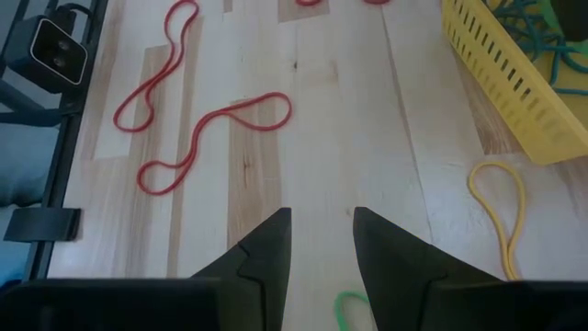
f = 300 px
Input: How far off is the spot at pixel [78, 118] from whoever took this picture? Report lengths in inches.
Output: Somewhere near 10.6 in.
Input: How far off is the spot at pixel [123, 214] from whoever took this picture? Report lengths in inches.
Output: Somewhere near 9.0 in.
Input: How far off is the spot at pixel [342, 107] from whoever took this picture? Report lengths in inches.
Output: Somewhere near 8.9 in.
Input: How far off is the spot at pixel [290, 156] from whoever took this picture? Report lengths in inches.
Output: Somewhere near 8.7 in.
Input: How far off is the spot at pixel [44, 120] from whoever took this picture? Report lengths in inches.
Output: Somewhere near 10.7 in.
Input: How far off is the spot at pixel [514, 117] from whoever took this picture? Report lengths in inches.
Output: Somewhere near 7.1 in.
